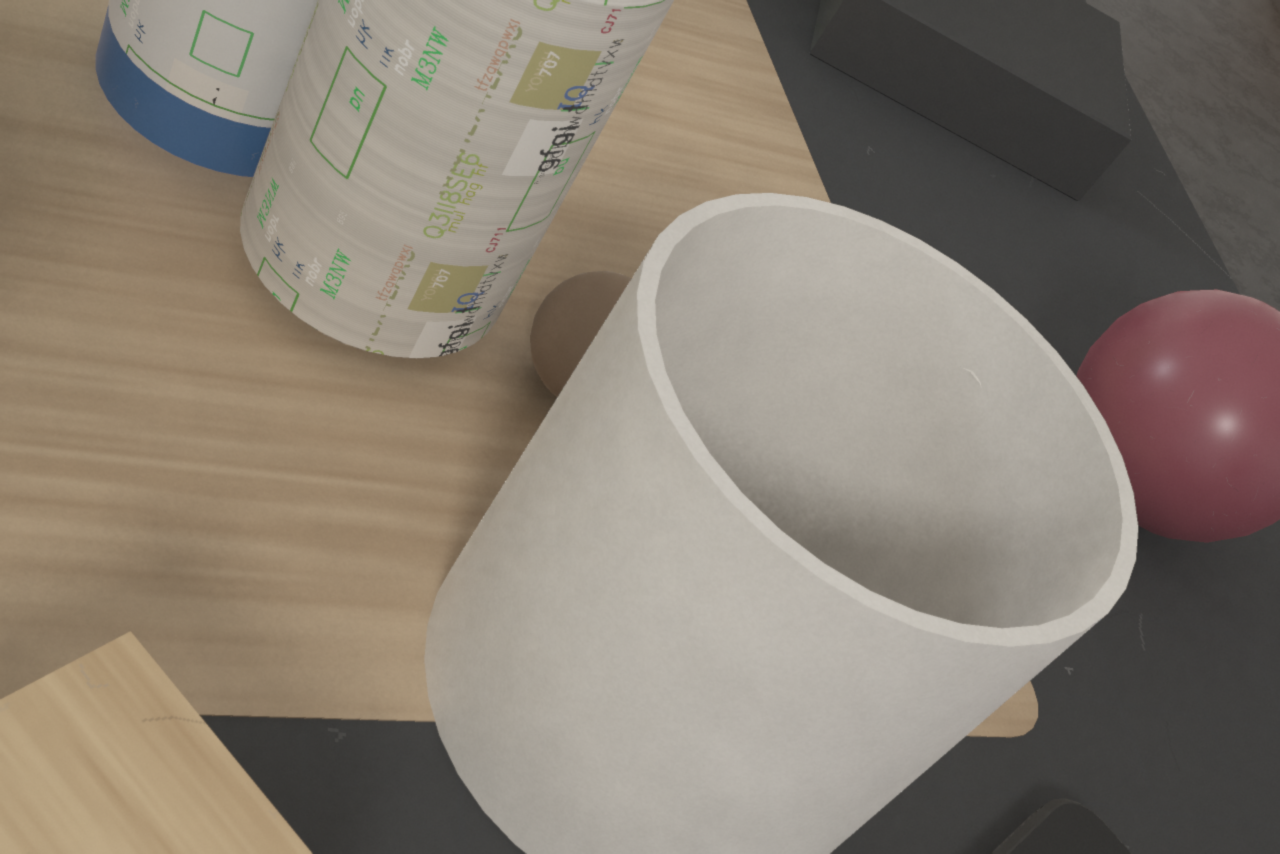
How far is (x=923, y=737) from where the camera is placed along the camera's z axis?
0.777ft

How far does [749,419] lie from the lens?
0.31 metres

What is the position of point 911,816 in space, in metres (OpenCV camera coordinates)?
(0.055, 0.079, 0.315)

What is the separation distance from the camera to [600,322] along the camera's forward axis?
327 mm

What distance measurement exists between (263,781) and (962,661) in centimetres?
11.8

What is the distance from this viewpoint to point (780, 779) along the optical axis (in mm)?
240

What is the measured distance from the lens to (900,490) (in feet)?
0.99

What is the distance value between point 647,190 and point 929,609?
6.41 inches

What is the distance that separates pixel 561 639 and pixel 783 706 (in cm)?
3.8

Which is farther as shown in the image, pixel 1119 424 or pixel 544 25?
pixel 1119 424

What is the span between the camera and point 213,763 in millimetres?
194

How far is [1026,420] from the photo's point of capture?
27.7 cm

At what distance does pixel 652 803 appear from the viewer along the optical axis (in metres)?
0.25

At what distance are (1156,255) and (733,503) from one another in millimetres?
358

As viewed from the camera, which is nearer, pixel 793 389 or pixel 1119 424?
pixel 793 389

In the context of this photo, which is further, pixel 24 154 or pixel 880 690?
pixel 24 154

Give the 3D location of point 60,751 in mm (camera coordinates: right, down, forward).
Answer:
(-70, 39, 186)
